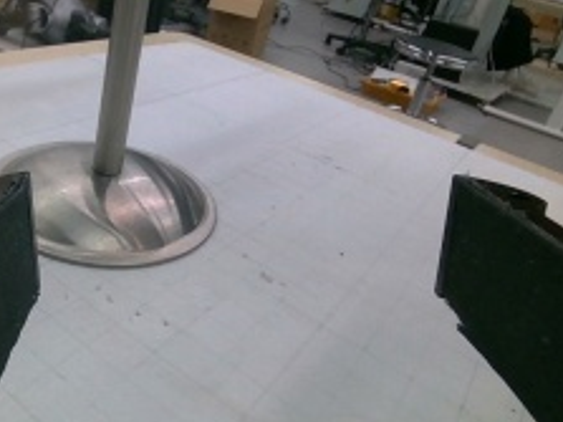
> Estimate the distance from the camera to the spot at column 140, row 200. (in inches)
I'd estimate 13.1 in.
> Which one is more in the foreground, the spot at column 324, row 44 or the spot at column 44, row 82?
I'd say the spot at column 44, row 82.
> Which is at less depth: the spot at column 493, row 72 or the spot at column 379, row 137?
the spot at column 379, row 137
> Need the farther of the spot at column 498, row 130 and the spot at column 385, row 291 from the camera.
The spot at column 498, row 130.
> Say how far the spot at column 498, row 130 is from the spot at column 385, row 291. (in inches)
About 123.9 in.
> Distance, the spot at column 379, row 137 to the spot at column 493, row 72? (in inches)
~143.0 in
